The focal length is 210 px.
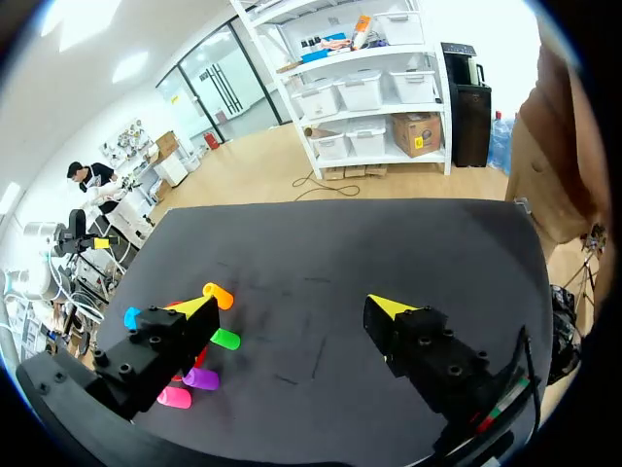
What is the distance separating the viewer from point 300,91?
1211 millimetres

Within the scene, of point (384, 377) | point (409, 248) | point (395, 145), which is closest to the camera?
point (384, 377)

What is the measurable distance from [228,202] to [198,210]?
161.5 centimetres

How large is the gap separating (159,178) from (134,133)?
129.1cm

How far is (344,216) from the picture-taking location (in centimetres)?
38.5

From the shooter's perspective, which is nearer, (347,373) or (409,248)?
(347,373)

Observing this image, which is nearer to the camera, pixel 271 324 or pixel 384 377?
pixel 384 377

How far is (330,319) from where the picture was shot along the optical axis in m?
0.265

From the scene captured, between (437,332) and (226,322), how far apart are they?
13.43 inches

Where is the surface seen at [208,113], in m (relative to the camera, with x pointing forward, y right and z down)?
(3.706, -1.986, -2.502)

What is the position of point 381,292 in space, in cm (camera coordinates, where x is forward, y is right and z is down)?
(26.3, 11.6, 9.2)

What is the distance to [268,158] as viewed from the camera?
2.571 m

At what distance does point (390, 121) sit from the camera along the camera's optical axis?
1346 millimetres

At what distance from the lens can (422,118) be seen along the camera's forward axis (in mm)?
1075

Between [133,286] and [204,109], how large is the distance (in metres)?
4.435

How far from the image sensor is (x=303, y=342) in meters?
0.255

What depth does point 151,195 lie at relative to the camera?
3.333 metres

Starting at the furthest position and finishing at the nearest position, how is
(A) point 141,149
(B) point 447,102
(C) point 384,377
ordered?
(A) point 141,149, (B) point 447,102, (C) point 384,377

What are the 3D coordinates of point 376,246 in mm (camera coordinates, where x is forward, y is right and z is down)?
(315, 125, 31)

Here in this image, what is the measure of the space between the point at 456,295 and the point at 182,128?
18.286 ft

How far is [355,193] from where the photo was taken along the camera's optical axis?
4.946 feet

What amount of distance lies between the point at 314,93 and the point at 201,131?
13.362ft
